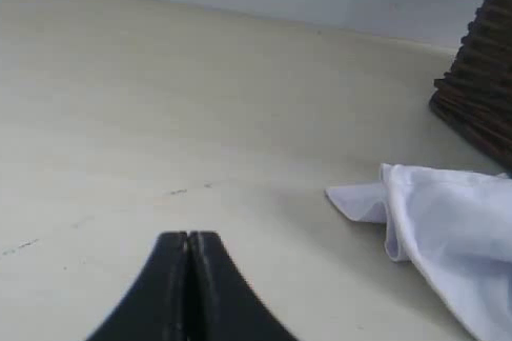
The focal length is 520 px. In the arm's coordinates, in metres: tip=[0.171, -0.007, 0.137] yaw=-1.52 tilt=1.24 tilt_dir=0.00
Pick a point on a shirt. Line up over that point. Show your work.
Shirt: pixel (450, 229)
Spot straight below the gripper: below the image
Gap right in the image ≈ 0.191 m
Gap up in the image ≈ 0.145 m
Image right, in the arm's axes = (cos(yaw), sin(yaw)) = (cos(-1.52), sin(-1.52)) = (0.051, -0.999)
Image up, in the arm's axes = (-sin(yaw), cos(yaw)) = (0.999, 0.051)
Move = gap right × image right + gap up × image up = 0.191 × (0.051, -0.999) + 0.145 × (0.999, 0.051) = (0.155, -0.183) m
New position = tip + move = (0.171, -0.007) + (0.155, -0.183) = (0.326, -0.190) m
Distance to move = √(0.155² + (-0.183)²) = 0.240 m
Already lined up (within 0.02 m)? 0.240 ≥ 0.02, so no
